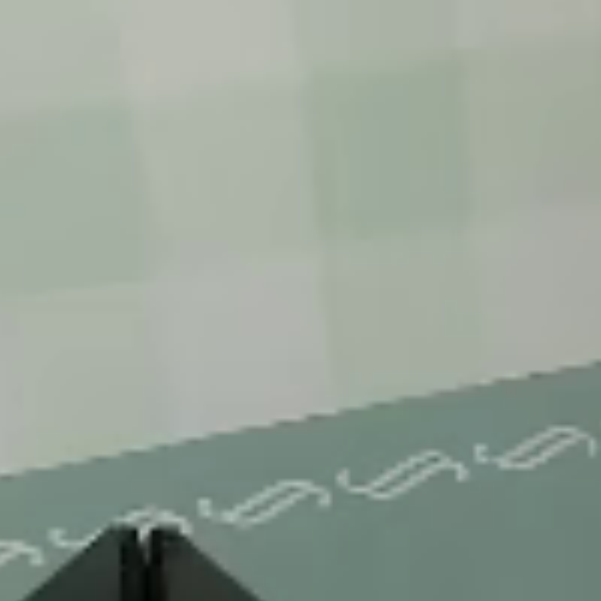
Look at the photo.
The camera is separated from point (87, 51) by 32 cm.
The distance separating point (93, 393) and point (87, 51) is roughly 8 cm.
The picture puts point (351, 165) at a depth of 34 cm.
As the crow flies, point (351, 165) to point (315, 585) is 10 cm.
In camera coordinates, point (573, 339) has a depth of 36 cm.
From the lens, point (273, 57) is about 33 cm away.
The straight-line distance between point (573, 339) and point (57, 309) is 13 cm.
